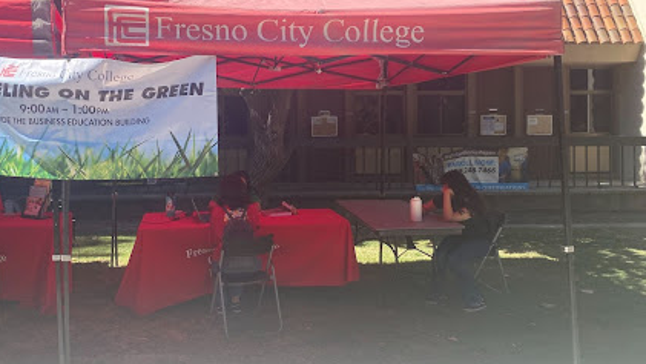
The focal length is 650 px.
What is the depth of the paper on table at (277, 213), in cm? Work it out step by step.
Edges: (261, 214), (291, 212)
Actual size ≈ 30.4 cm
Apparent size = √((291 - 261)² + (214 - 212)²) = 30 px
Distance = focal length · actual size / apparent size = 650 · 30.4 / 30 = 658.7 cm
